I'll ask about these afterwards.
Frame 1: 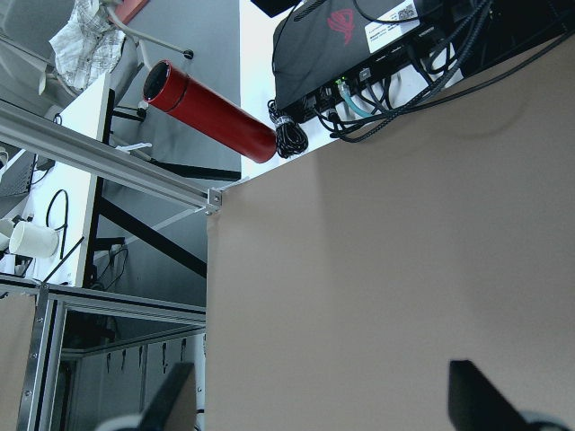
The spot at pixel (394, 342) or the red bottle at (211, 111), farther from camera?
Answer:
The red bottle at (211, 111)
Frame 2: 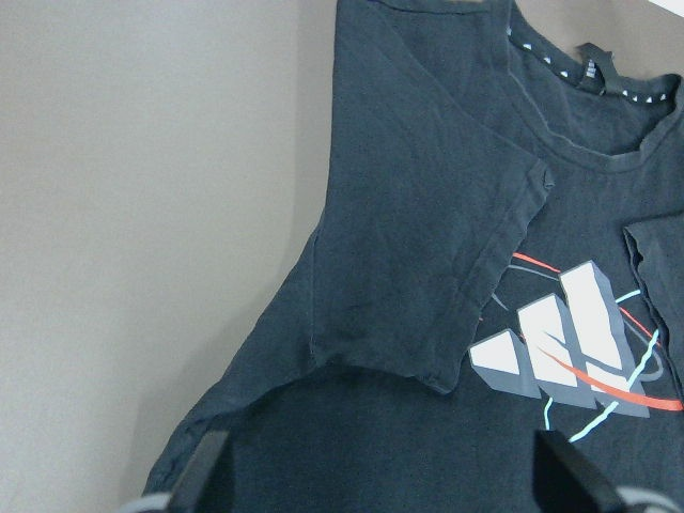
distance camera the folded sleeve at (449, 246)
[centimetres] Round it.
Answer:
35cm
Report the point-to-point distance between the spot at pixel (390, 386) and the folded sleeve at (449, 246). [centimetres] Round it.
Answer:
11cm
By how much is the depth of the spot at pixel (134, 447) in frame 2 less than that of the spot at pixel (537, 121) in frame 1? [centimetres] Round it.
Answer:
12cm
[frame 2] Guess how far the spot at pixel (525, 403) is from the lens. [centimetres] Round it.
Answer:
34cm
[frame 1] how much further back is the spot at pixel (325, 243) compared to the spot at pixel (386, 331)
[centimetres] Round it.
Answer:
8cm
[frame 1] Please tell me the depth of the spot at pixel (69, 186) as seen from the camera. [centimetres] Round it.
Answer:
129cm
